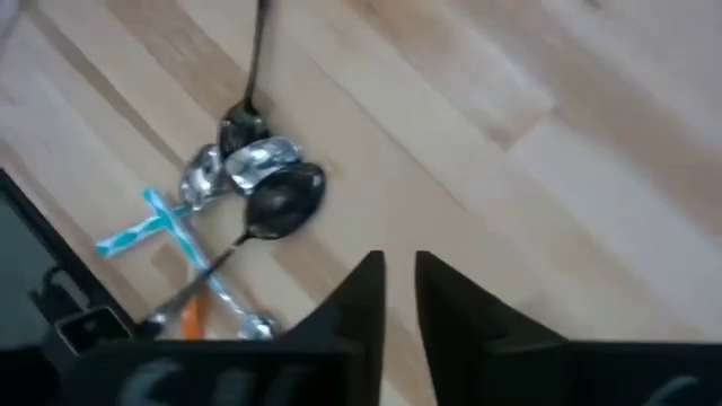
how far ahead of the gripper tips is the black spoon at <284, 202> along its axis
0.156 m.
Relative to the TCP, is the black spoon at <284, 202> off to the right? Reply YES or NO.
NO.
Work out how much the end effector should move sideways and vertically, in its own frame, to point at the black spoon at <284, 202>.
Left 0.071 m, then down 0.036 m.
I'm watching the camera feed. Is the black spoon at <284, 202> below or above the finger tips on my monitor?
Above.
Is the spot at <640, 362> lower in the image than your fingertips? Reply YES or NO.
YES.
